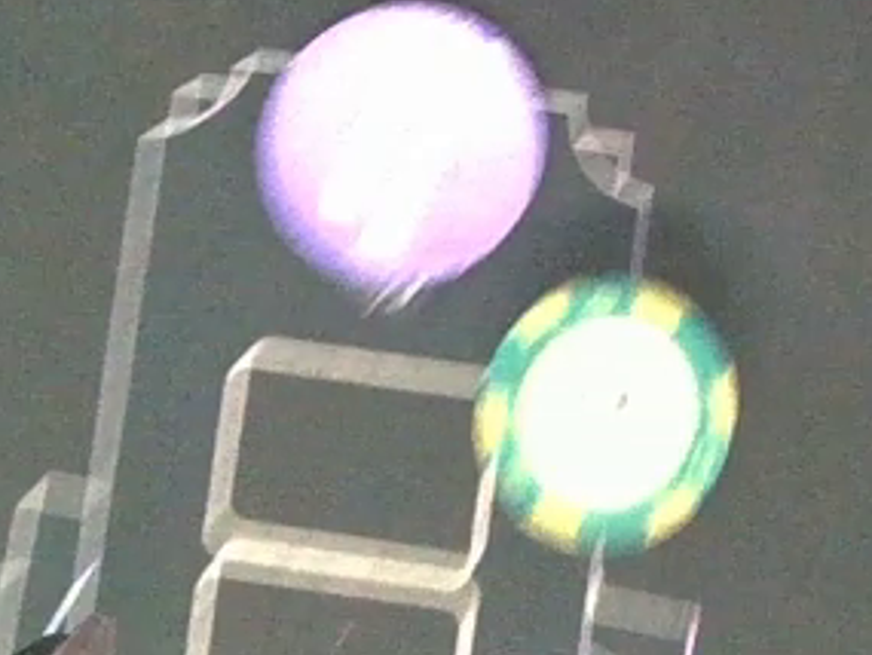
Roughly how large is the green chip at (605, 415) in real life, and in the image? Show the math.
True size ≈ 4.3 cm
Endpoints: (605, 280), (605, 552)
Apparent size = 552 - 280 = 272 px
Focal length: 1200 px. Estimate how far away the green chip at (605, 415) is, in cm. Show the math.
Depth = focal length * true size / apparent size = 1200 * 4.3 / 272 = 19.0 cm
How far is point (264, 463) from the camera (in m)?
0.206
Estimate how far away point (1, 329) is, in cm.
20.7
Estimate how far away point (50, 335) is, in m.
0.207
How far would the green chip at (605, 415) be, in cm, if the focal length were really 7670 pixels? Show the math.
Depth = focal length * true size / apparent size = 7670 * 4.3 / 272 = 121.3 cm
